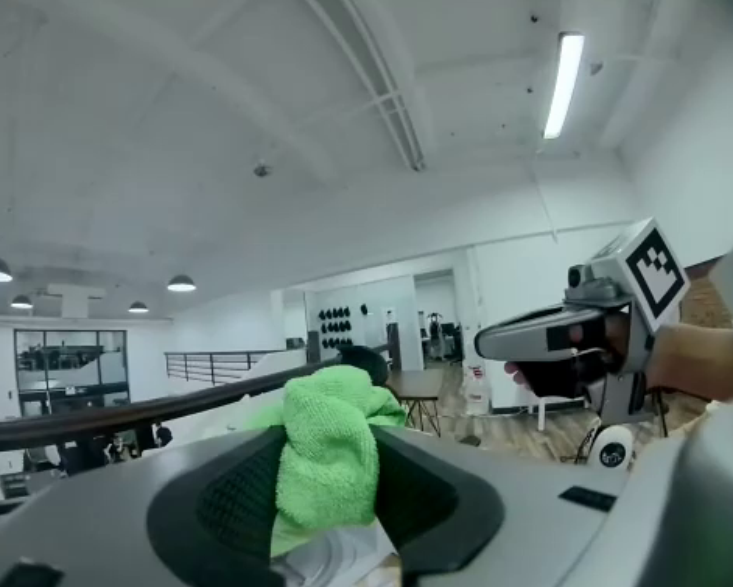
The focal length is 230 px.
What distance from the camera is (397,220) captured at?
11.231 feet

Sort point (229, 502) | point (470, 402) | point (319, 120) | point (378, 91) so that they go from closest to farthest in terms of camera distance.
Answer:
point (229, 502) < point (378, 91) < point (319, 120) < point (470, 402)

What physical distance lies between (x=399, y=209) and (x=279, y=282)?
90.57 inches

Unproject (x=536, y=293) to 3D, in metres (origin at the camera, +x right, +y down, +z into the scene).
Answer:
(2.209, -0.022, 2.840)

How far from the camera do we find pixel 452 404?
3.348 metres

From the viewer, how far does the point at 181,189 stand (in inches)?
105.22

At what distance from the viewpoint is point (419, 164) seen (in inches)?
129.04

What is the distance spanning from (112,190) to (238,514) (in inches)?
172.29

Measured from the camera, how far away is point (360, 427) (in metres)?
0.093

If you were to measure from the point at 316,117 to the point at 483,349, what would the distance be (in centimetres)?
310.0

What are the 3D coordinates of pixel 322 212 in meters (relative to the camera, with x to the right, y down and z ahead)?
(-0.686, -1.344, 3.733)

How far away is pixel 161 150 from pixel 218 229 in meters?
1.995

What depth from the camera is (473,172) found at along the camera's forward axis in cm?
317.3

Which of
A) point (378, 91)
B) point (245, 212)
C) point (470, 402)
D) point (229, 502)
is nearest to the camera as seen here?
point (229, 502)

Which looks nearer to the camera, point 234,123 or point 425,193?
point 234,123

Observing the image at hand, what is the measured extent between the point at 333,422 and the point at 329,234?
12.400 ft

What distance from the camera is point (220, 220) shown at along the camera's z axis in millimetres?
3638

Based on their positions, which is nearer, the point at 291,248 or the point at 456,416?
the point at 456,416

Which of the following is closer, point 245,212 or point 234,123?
point 234,123

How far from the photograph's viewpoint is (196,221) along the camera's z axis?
11.275ft

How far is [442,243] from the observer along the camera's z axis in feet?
10.611

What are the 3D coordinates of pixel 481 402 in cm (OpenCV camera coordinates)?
(158.9, 142.4, 292.1)

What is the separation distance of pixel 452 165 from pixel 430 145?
1.670ft
